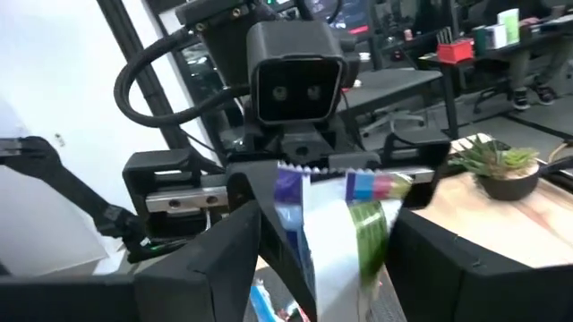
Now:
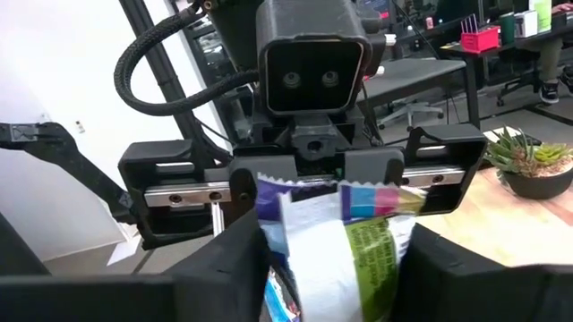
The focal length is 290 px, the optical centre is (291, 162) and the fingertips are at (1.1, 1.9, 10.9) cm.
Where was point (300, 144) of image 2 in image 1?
[289, 150]
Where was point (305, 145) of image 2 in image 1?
[294, 150]
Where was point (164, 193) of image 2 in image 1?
[164, 199]
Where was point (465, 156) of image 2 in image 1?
[433, 158]
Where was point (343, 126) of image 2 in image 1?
[327, 133]
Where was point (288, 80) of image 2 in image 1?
[277, 94]
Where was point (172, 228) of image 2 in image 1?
[169, 233]
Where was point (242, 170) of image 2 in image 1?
[238, 174]
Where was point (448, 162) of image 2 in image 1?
[419, 163]
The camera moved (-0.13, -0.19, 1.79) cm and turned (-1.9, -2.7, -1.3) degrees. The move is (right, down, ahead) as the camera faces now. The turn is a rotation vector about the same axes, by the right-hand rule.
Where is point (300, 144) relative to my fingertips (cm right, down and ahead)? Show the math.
Same point in image 1: (289, 150)
Lens distortion: small
Corrected for the turn = (289, 150) rotated by (1.9, 2.7, 1.3) degrees = (303, 140)
Disparity in y = 140 − 144 = -4 px, too small to triangulate
Depth ≈ 14.6 cm
Right of the camera = (x − centre x) × depth / focal length = (300 − 291) × 14.6 / 290 = 0.5 cm
Down from the camera = (y − centre y) × depth / focal length = (144 − 162) × 14.6 / 290 = -0.9 cm
From the fingertips = (right, down, depth) − fingertips = (0.5, -0.9, 14.6) − (1.1, 1.9, 10.9) = (-0.6, -2.8, 3.7) cm
Between the fingers? no
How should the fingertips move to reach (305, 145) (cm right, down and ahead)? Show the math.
Same point in image 1: (294, 150)
Lens distortion: small
Corrected for the turn = (294, 150) rotated by (1.9, 2.7, 1.3) degrees = (308, 141)
Disparity in y = 141 − 145 = -4 px, too small to triangulate
Depth ≈ 14.7 cm
Right of the camera = (x − centre x) × depth / focal length = (305 − 291) × 14.7 / 290 = 0.7 cm
Down from the camera = (y − centre y) × depth / focal length = (145 − 162) × 14.7 / 290 = -0.9 cm
From the fingertips = (right, down, depth) − fingertips = (0.7, -0.9, 14.7) − (1.1, 1.9, 10.9) = (-0.4, -2.8, 3.8) cm
Between the fingers? no
